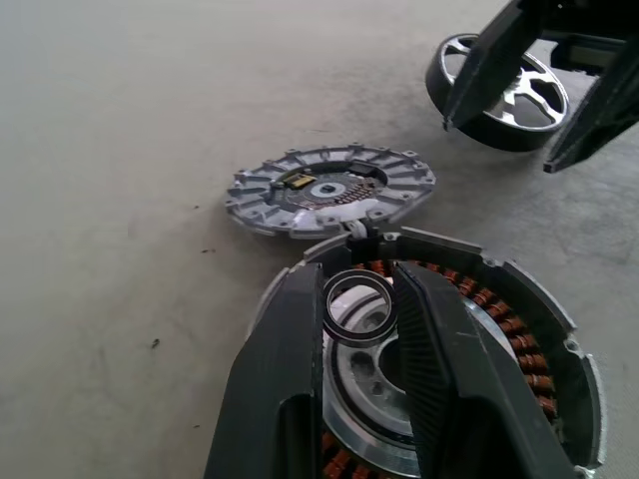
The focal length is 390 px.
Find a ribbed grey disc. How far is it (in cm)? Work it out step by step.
Position in the image: (303, 195)
Opposite edges: (224, 201), (434, 181)
Size in pixels = √((434 − 224)² + (201 − 181)²) = 211 px
True size ≈ 8.8 cm
Depth = focal length × true size ÷ size in pixels = 390 × 8.8 ÷ 211 = 16.3 cm
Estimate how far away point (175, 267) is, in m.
0.153
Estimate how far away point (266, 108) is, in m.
0.241
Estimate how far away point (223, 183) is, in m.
0.190
